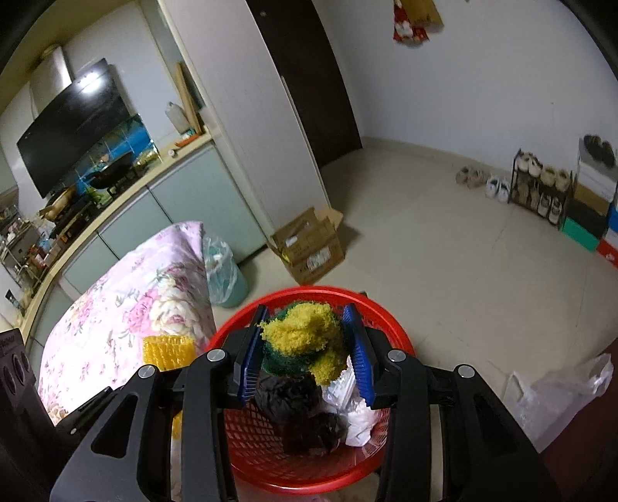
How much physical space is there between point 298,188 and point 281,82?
481 mm

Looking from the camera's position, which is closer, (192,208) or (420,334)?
(420,334)

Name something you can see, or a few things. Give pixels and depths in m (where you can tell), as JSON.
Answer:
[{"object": "yellow-and-green scrubby sponge", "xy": [305, 340], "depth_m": 0.083}, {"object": "floral bedding", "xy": [128, 309], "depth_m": 0.307}, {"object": "dark crumpled bag", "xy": [294, 402], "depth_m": 0.223}, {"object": "clear liner", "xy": [224, 270]}]

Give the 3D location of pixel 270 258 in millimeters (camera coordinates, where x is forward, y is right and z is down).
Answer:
(1366, -210, 28)

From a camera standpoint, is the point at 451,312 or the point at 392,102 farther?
the point at 392,102

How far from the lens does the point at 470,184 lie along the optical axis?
3.962ft

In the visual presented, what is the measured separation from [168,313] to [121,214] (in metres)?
0.951

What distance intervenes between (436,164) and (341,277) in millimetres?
1225

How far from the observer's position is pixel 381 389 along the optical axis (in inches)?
2.54

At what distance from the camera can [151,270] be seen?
0.376m

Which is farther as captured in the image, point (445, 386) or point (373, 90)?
point (373, 90)

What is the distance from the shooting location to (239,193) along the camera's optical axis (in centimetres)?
117.7

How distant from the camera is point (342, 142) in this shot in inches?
80.98

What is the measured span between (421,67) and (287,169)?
1268mm

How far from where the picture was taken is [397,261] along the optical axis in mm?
1060

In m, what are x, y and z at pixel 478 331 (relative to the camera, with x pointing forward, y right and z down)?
(0.687, 0.646, 0.292)

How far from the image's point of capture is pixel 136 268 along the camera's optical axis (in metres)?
0.406

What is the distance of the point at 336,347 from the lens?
0.310 ft
